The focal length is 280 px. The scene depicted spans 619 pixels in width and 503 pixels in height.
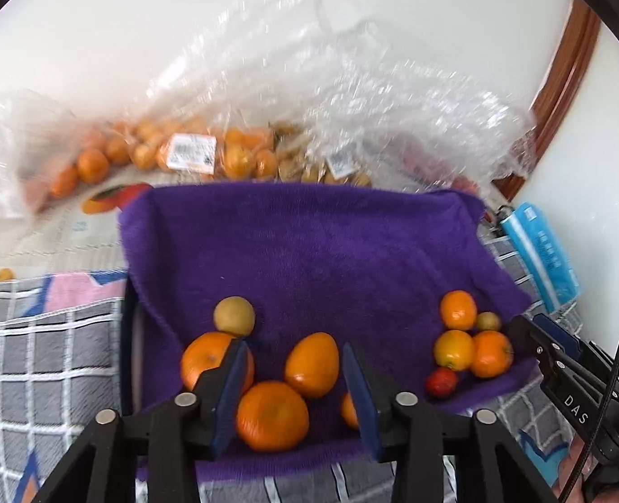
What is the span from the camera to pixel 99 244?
18.9 centimetres

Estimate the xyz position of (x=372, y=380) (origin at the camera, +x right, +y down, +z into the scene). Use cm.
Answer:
(2.1, 4.2, 8.3)

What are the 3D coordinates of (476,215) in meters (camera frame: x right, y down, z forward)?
(0.214, -0.051, 0.306)

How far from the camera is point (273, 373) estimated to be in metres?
0.161

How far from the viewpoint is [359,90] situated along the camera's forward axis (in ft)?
0.841

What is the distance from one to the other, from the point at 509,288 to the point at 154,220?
0.324 metres

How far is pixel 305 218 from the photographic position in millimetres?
249

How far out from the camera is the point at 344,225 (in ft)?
0.858

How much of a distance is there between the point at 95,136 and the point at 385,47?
36.5 centimetres

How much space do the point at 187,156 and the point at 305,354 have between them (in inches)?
8.72

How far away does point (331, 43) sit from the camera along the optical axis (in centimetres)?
25.3

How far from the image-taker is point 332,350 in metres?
0.160

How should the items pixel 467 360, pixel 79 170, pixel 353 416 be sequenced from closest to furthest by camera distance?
pixel 353 416
pixel 467 360
pixel 79 170

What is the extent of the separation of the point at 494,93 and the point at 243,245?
10.17 inches

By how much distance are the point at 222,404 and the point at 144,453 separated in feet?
0.101

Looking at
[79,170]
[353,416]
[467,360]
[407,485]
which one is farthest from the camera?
[79,170]

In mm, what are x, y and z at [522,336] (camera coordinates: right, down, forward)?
(161, 58, 155)

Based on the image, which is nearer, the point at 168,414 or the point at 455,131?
the point at 168,414

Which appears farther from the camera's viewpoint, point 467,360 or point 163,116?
point 163,116

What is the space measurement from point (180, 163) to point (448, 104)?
272mm

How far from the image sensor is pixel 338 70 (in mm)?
262

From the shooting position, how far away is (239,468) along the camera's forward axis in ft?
0.315

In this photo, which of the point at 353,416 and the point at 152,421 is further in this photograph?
the point at 353,416
